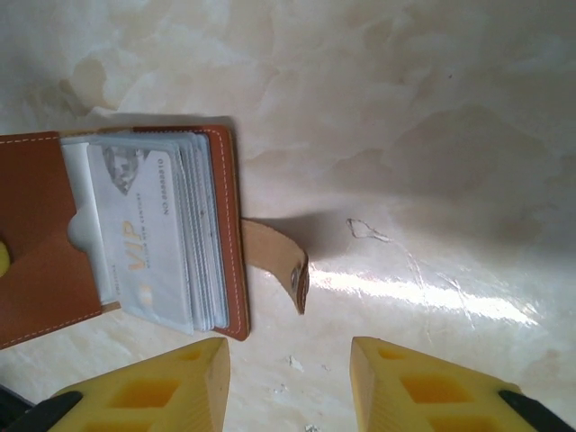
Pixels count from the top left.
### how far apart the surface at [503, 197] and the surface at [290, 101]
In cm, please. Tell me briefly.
The Euclidean distance from the surface at [503, 197] to the surface at [290, 101] measures 8.0 cm.

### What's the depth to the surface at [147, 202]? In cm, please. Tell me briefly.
From the viewpoint of this photo, the surface at [147, 202] is 16.2 cm away.

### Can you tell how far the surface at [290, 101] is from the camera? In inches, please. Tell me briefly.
The surface at [290, 101] sits 5.3 in from the camera.

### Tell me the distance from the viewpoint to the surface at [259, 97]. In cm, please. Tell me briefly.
The depth of the surface at [259, 97] is 14.0 cm.

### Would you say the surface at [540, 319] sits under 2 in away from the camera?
no

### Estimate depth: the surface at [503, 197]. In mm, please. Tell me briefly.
The camera is separated from the surface at [503, 197] by 110 mm.

